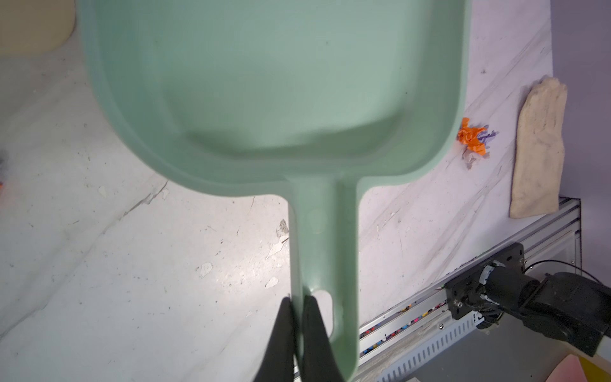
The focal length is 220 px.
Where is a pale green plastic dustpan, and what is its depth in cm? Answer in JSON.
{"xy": [302, 101], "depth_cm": 10.8}
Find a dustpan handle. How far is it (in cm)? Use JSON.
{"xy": [323, 201], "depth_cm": 8.7}
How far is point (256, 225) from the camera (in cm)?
27.0
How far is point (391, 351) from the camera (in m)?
0.360
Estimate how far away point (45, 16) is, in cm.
18.5
